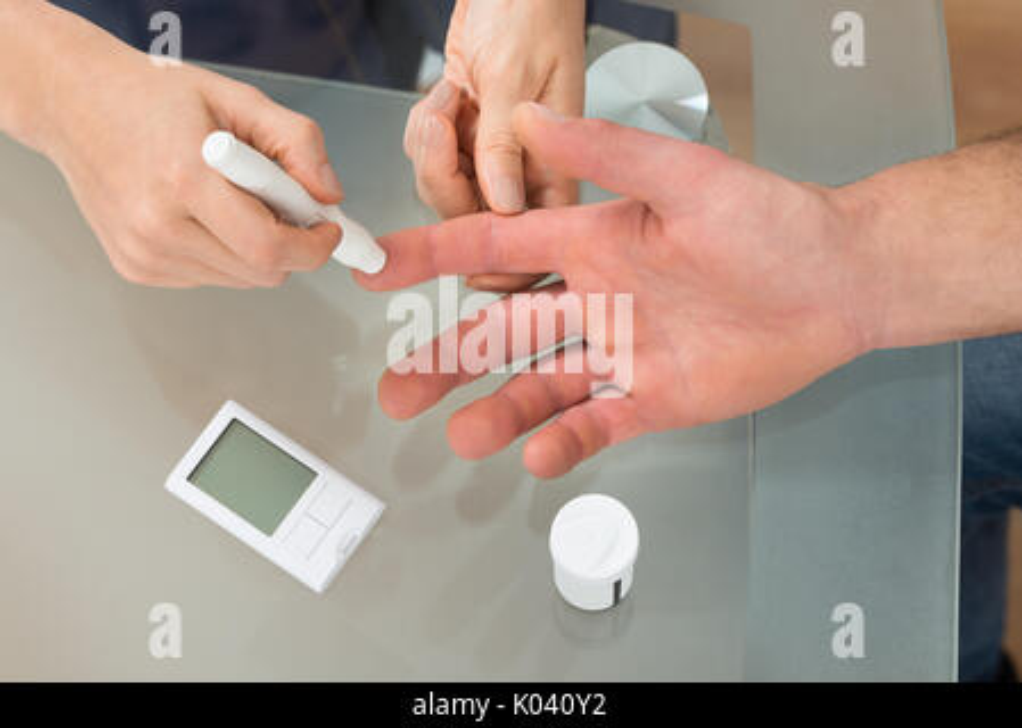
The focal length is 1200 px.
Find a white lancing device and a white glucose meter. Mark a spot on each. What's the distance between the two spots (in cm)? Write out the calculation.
White lancing device: pixel (290, 199), depth ≈ 46.8 cm
White glucose meter: pixel (274, 497), depth ≈ 52.6 cm
Difference in the image plane ≈ 12.4 cm
Depth difference = 52.6 − 46.8 = 5.8 cm
Straight-line distance = √(difference in the image plane² + depth difference²) = √(12.4² + 5.8²) = 13.7 cm
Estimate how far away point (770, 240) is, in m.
0.519
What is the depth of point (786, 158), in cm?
58.6
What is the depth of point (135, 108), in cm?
49.5
